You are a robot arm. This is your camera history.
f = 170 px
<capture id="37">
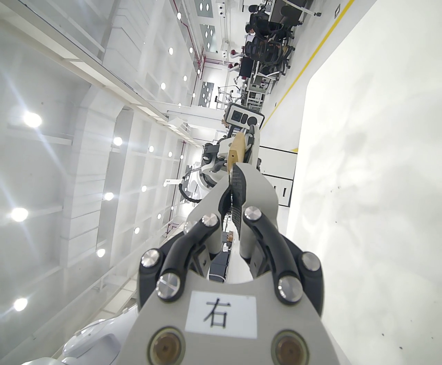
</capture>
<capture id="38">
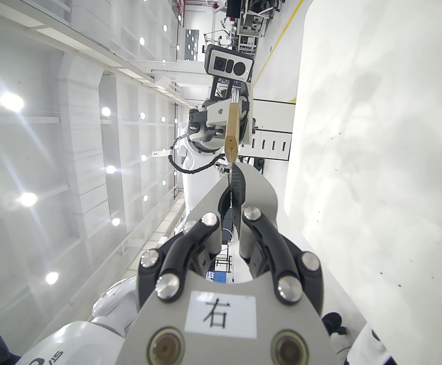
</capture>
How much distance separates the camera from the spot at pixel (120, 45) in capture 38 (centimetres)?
358
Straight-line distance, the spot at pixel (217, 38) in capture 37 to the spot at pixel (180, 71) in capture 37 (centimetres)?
178
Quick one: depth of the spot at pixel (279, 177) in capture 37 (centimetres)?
208
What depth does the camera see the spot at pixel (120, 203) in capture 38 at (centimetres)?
420
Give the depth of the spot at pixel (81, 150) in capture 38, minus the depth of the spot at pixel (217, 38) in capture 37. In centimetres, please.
-246
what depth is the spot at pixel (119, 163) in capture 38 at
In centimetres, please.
406
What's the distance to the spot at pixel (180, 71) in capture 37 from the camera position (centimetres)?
552
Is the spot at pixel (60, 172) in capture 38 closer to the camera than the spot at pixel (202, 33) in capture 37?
Yes
